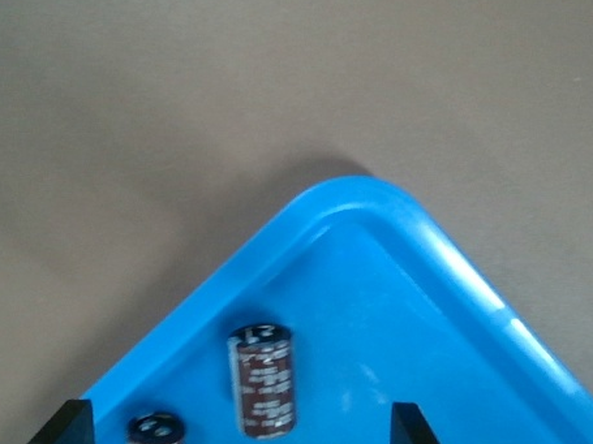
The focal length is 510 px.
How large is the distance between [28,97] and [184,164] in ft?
0.258

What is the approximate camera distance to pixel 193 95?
0.231m

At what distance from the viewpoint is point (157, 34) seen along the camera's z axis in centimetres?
22.6

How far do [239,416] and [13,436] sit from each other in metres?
0.131

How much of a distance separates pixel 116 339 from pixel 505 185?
0.203m

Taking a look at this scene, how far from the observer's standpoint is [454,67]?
0.230 metres

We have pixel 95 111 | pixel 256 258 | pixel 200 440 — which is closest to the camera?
pixel 256 258

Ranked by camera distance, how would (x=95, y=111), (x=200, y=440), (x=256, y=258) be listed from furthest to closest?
(x=200, y=440), (x=95, y=111), (x=256, y=258)

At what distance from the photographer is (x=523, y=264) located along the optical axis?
0.803 feet

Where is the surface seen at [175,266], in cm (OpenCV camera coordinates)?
(-5.9, 2.2, 24.4)

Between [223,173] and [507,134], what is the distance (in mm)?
131

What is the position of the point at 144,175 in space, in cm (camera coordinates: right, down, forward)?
(-7.2, -2.2, 23.6)

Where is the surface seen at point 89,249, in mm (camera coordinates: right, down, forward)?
(-101, 13, 242)

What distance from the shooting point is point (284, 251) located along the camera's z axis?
0.211 m

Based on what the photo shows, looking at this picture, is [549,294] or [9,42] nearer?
[9,42]

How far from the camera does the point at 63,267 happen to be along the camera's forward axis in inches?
9.59

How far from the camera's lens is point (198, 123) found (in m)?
0.233

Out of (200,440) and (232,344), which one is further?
(200,440)

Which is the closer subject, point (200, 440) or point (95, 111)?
point (95, 111)

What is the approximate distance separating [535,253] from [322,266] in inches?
3.98

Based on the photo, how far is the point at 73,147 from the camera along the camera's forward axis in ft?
0.767

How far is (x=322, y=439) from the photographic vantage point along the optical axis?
0.257 meters

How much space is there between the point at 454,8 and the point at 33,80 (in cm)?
19.2
